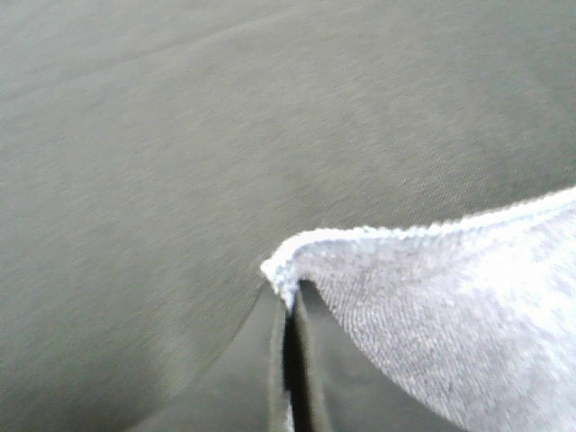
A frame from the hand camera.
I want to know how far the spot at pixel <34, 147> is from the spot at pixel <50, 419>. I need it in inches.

9.1 inches.

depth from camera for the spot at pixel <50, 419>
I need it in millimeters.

242 millimeters.

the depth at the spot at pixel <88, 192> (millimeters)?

342 millimeters.

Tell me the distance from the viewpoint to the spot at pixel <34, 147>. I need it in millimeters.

383 millimeters.

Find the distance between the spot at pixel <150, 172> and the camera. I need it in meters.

0.344 meters.

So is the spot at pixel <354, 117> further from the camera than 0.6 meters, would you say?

Nope.

